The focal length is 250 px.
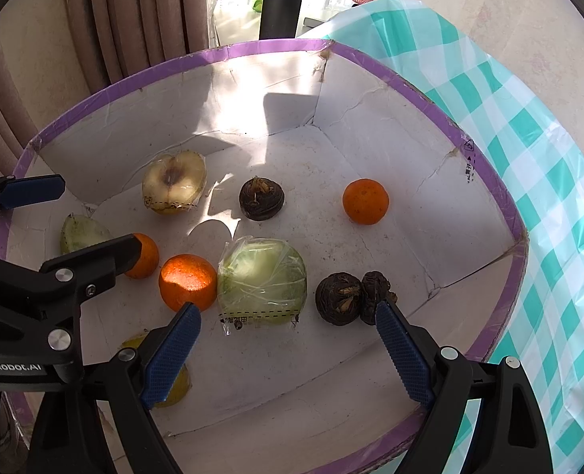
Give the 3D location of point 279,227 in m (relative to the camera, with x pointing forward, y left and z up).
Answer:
(0.221, 0.011, 0.008)

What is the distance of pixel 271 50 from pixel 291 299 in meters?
0.212

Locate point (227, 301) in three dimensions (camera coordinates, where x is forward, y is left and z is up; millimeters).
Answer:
(154, 42, -42)

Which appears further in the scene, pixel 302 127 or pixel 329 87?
pixel 302 127

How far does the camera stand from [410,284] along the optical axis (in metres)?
0.207

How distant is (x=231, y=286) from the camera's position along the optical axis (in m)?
0.159

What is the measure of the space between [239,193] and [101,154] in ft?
0.477

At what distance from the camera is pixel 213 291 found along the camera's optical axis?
0.526 ft

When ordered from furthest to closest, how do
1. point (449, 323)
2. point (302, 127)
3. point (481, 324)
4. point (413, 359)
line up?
point (302, 127) → point (449, 323) → point (481, 324) → point (413, 359)

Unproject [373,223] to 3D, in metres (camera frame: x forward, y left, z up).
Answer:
(0.214, -0.073, 0.013)

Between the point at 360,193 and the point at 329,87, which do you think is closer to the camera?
the point at 360,193

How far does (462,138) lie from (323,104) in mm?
163

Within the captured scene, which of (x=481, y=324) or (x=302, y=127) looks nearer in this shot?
(x=481, y=324)

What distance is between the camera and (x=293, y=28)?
0.310 metres

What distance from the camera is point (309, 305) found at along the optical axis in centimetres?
19.2

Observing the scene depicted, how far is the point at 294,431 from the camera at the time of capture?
0.317 ft

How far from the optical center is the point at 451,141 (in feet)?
0.498

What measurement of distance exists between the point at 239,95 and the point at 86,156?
0.161 m

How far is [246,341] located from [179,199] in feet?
0.418

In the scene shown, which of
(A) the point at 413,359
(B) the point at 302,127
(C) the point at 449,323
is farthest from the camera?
(B) the point at 302,127

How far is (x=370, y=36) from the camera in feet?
0.637

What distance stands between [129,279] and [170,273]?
68mm

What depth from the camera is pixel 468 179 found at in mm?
149
